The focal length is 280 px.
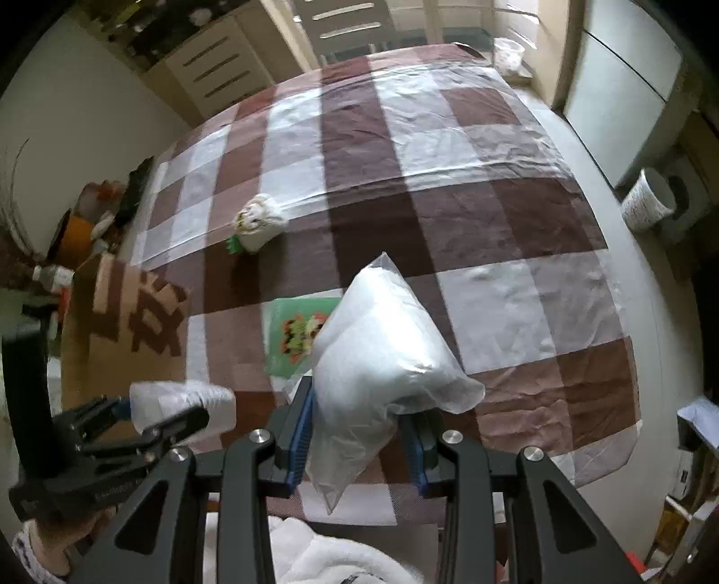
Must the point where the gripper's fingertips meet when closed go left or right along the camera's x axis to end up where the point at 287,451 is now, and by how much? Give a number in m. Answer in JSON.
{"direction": "left", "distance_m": 0.020}

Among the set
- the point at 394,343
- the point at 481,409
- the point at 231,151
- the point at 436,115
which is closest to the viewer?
the point at 394,343

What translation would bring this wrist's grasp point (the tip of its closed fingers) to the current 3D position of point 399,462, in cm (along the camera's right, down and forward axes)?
(4.3, 11.2, 10.9)

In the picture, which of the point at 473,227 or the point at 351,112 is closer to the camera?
the point at 473,227

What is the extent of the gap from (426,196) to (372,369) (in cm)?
25.8

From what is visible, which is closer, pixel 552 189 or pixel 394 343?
pixel 394 343

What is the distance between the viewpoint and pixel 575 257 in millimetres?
225

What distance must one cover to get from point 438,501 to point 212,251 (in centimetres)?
42.6

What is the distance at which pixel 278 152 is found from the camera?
14.57 inches

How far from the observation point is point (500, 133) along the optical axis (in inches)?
10.85

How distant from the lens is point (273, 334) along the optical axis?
256 mm

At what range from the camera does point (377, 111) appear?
1.101 feet

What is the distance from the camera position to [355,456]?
0.329 feet

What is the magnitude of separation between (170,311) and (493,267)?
0.394 meters

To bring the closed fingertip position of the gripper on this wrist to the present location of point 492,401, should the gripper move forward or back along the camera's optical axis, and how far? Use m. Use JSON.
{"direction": "forward", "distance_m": 0.097}

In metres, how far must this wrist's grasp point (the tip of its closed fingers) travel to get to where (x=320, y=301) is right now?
0.134

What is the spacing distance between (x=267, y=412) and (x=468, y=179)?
35.3 cm

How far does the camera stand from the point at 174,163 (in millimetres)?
477

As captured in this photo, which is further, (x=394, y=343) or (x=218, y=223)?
(x=218, y=223)

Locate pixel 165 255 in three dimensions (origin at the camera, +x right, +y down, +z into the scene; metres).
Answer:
(-0.335, -0.098, 0.400)

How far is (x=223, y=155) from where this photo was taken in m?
0.415

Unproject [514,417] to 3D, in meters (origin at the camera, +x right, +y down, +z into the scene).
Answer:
(0.153, 0.101, 0.216)

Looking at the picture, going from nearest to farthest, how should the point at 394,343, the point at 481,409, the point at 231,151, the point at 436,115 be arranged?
the point at 394,343, the point at 481,409, the point at 436,115, the point at 231,151

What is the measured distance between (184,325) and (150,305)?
0.070 metres

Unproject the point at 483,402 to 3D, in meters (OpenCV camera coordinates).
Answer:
(0.122, 0.085, 0.229)

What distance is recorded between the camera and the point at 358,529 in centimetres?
23.1

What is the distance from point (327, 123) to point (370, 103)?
76 millimetres
